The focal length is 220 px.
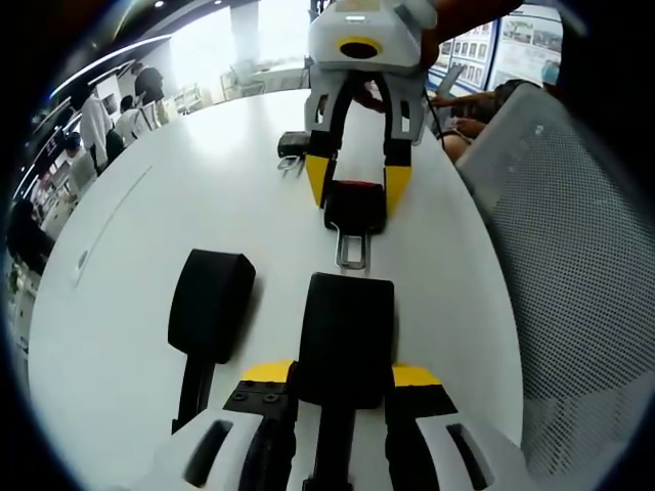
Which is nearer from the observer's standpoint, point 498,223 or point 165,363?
point 165,363

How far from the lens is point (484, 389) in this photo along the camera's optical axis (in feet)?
0.352

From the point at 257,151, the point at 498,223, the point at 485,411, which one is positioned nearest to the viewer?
the point at 485,411

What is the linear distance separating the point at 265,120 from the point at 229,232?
0.310 m

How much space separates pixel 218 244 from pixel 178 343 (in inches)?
3.78

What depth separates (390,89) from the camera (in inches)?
5.05

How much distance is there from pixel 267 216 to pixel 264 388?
0.155m

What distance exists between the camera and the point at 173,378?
107mm

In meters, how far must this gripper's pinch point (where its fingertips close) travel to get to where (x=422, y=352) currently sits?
0.054

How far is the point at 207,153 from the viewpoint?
0.922ft

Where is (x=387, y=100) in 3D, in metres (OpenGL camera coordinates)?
(0.041, 0.131, -0.138)

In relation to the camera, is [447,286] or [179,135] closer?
[447,286]

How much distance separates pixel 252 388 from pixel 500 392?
16.5cm

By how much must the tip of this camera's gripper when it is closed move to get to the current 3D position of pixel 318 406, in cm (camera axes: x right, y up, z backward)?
(-1.4, -2.8, 0.7)

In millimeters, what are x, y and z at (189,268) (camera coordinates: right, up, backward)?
(-102, -5, -125)

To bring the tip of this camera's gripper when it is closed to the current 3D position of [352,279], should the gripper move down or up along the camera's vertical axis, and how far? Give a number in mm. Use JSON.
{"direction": "up", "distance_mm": 48}

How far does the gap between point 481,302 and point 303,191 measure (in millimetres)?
195

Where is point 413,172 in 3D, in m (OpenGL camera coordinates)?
(0.094, 0.108, -0.239)

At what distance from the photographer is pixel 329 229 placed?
18.1 centimetres

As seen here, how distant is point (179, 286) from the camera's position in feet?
0.389

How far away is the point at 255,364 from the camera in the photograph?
0.121 meters

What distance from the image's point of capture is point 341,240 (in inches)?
6.66

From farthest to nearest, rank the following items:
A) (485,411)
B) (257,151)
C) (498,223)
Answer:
(257,151), (498,223), (485,411)

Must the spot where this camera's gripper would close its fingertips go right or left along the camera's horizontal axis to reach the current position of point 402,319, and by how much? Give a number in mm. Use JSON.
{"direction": "right", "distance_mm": 41}

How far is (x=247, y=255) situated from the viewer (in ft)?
0.551

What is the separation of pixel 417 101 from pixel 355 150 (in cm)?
14.2

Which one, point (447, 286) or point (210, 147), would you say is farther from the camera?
point (210, 147)
